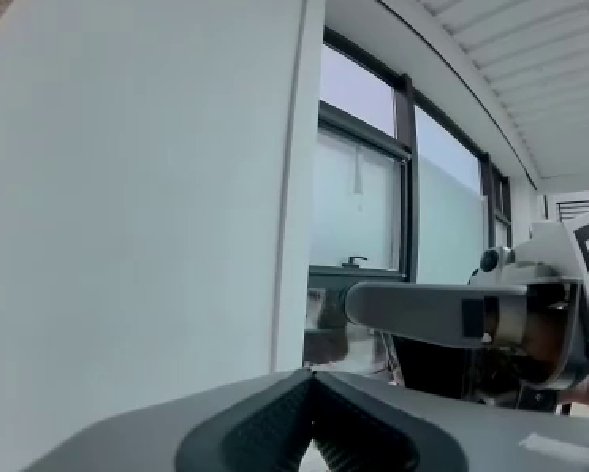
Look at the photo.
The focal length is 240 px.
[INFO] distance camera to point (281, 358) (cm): 65.2
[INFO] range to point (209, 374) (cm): 57.9
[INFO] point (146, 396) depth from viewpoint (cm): 49.6
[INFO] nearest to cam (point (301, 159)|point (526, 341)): point (526, 341)
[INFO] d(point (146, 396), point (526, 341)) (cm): 75.3
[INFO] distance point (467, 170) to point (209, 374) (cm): 289.6
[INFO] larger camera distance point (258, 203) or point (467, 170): point (467, 170)
